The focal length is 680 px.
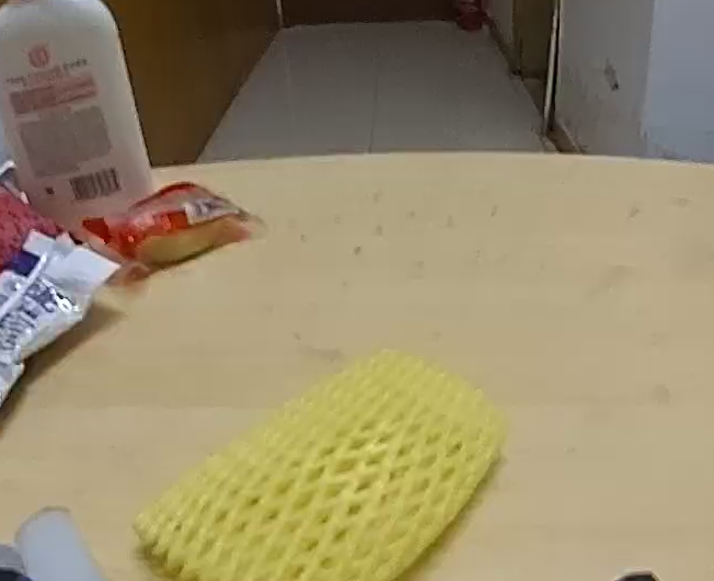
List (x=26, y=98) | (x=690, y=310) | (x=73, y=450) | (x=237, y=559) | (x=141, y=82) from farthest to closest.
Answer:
(x=141, y=82)
(x=26, y=98)
(x=690, y=310)
(x=73, y=450)
(x=237, y=559)

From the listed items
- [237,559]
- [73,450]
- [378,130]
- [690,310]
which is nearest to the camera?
[237,559]

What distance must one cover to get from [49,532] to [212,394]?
9.0 cm

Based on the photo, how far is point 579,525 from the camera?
7.79 inches

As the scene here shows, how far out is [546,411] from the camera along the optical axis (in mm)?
240

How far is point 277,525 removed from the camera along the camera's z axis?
0.176m

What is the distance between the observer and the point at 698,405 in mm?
237

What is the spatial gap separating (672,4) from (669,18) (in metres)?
0.032

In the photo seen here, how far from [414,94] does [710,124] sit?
1510mm

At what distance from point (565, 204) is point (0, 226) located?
307 millimetres

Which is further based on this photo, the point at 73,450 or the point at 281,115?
the point at 281,115

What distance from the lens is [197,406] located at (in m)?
0.253

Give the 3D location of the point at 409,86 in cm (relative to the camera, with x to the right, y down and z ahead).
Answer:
(22.9, -88.8, 281.7)

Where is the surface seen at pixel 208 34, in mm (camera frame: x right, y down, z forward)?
(-556, -1005, 2432)

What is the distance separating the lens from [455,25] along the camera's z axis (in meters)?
3.671

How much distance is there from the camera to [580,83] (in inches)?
74.28

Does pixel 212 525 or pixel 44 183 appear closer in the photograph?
pixel 212 525

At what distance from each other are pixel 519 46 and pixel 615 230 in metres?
2.721

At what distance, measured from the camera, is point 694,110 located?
136.4cm

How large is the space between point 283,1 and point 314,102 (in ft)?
4.775

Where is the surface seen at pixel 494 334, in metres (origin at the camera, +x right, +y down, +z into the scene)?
(0.058, 0.018, 0.278)

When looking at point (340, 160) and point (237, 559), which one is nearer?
point (237, 559)

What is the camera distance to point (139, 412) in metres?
0.252
